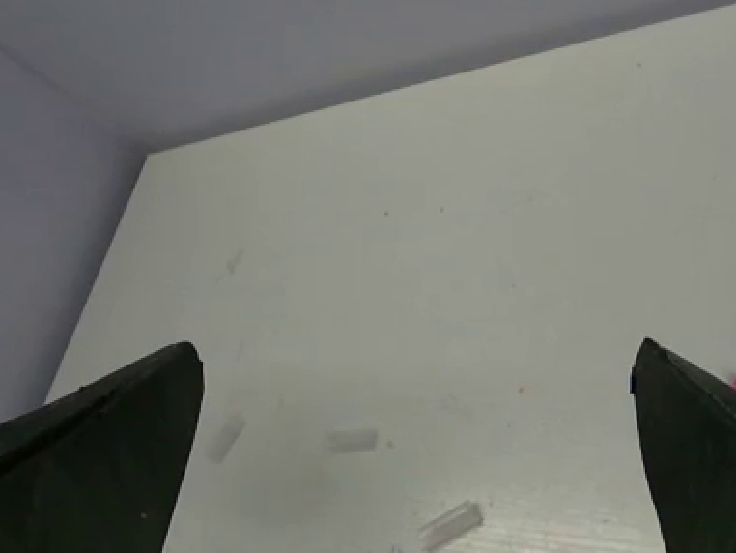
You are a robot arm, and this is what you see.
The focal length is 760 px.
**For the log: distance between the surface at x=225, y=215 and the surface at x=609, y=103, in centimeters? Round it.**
43 centimeters.

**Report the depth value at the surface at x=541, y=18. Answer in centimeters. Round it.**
61 centimeters.

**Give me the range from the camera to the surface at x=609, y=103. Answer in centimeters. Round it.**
56 centimeters.

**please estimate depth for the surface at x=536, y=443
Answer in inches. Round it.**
19 inches.

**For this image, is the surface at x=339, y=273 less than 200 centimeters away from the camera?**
Yes.

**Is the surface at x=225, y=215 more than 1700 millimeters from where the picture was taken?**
No.

